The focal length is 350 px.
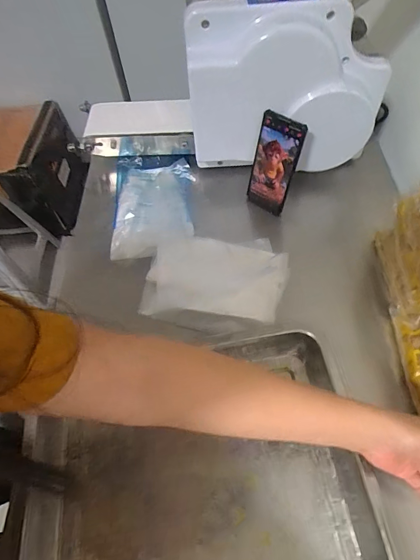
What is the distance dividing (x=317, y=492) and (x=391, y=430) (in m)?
0.16

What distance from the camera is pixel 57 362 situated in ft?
0.74

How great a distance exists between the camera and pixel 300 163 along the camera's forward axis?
0.61 m

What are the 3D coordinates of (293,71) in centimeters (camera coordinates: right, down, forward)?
(13.0, -32.5, 53.1)

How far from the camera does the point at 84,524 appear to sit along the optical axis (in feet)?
1.35

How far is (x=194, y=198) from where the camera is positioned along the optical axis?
0.67 meters

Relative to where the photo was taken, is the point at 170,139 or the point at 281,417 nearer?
the point at 281,417

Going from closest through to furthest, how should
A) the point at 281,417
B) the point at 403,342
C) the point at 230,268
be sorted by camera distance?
1. the point at 281,417
2. the point at 403,342
3. the point at 230,268

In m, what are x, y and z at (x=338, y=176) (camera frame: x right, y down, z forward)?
(0.264, -0.213, 0.706)

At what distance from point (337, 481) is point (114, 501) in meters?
0.27

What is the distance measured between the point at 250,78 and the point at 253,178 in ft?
0.52

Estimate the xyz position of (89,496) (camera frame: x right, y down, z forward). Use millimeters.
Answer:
(-145, 261, 426)

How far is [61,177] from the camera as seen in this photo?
1.59 m

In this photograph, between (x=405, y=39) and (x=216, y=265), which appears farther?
(x=405, y=39)

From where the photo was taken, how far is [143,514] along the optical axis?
0.42m

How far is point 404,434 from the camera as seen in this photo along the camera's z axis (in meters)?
0.32

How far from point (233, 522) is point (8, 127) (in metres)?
1.71

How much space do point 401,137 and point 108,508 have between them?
89.7 centimetres

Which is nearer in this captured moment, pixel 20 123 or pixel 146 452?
pixel 146 452

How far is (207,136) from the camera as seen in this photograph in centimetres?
75.8

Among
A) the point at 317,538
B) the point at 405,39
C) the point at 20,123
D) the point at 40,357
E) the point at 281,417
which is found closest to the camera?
the point at 40,357

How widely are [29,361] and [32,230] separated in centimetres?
147.0

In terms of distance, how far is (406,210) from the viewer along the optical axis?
1.560 feet
